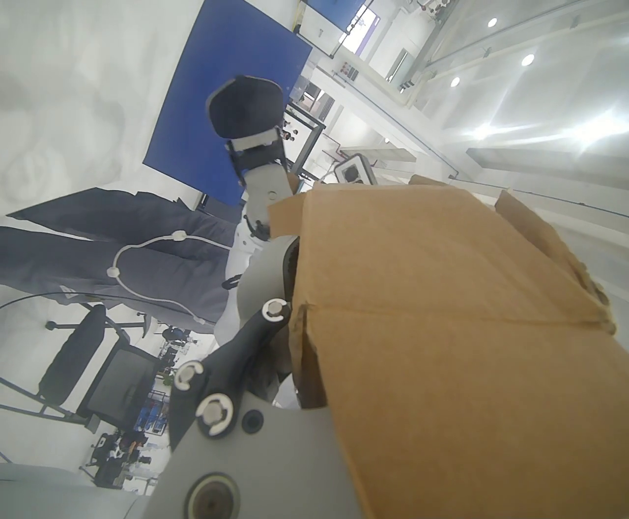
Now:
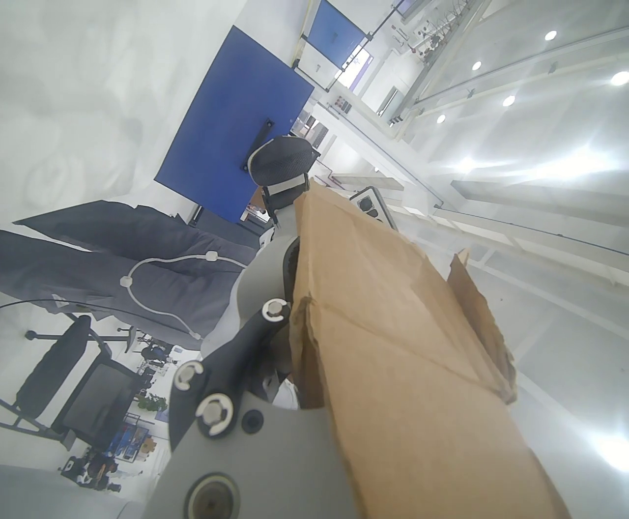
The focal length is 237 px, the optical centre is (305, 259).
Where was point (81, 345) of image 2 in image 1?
[99, 333]
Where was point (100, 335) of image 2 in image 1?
[117, 322]
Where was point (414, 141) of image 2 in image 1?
[426, 108]
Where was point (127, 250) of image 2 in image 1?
[131, 238]
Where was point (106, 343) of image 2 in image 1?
[124, 330]
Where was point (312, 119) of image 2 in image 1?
[317, 89]
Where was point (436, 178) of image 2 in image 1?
[450, 147]
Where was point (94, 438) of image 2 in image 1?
[119, 418]
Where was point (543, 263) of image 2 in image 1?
[563, 233]
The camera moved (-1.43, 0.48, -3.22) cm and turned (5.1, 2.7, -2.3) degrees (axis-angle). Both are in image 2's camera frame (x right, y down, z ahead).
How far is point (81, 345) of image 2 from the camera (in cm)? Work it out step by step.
Match in image 1: (99, 333)
Lens distortion: too large to triangulate
Depth by eye ≈ 116.9 cm
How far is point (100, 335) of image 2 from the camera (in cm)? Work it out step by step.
Match in image 1: (117, 322)
Lens distortion: too large to triangulate
Depth by eye ≈ 137.8 cm
